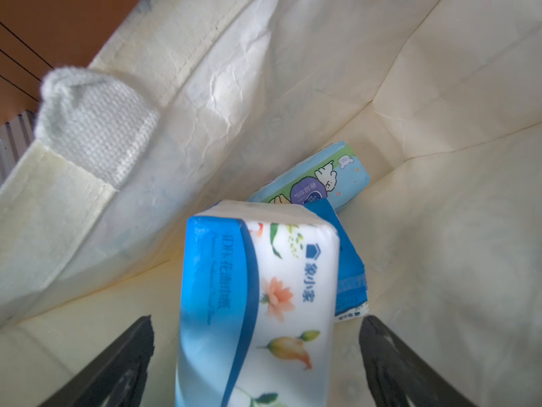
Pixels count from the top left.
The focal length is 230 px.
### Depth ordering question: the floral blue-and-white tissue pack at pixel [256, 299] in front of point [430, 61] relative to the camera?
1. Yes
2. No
1

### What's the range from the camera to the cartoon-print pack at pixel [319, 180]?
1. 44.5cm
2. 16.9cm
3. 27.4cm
3

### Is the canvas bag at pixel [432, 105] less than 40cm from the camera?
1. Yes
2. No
1

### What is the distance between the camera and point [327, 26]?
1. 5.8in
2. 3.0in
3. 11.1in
1

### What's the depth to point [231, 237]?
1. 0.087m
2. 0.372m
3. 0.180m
1

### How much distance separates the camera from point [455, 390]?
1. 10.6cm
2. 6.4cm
2

